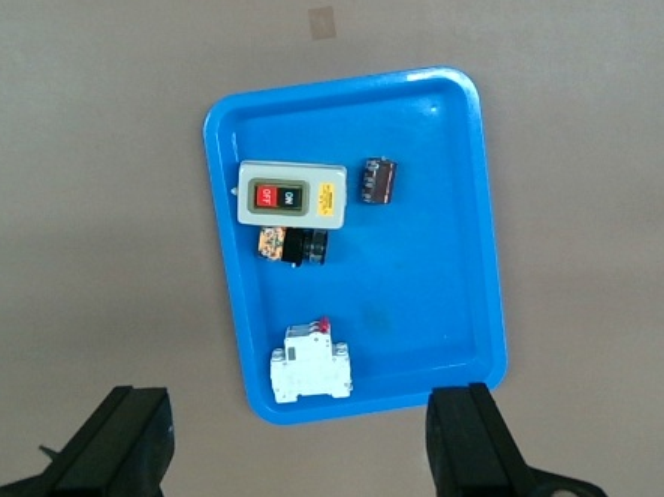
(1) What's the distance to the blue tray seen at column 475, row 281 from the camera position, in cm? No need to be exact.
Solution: Approximately 58 cm.
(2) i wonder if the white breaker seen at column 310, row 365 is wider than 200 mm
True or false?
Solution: False.
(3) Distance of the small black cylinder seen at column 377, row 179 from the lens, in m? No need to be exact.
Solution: Approximately 0.55 m.
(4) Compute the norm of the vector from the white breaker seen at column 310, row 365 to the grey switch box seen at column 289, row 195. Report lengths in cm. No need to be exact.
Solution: Approximately 17 cm.
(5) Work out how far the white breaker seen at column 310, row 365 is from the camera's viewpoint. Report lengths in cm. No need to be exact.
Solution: Approximately 57 cm.
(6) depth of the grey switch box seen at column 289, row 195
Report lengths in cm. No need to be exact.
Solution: Approximately 53 cm.
